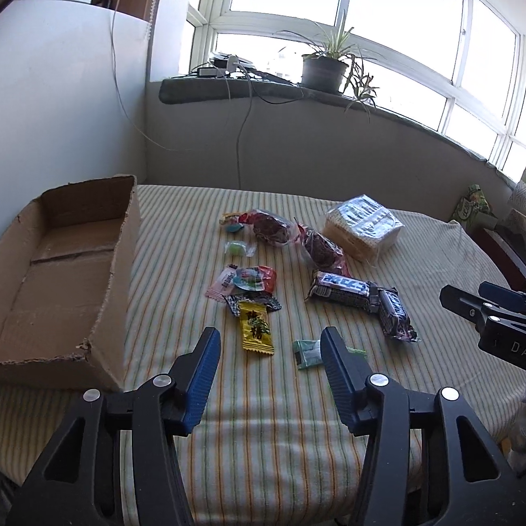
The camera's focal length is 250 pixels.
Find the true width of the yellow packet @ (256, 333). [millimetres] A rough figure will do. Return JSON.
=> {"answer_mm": 22}
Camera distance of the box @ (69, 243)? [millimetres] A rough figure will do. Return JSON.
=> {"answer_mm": 239}
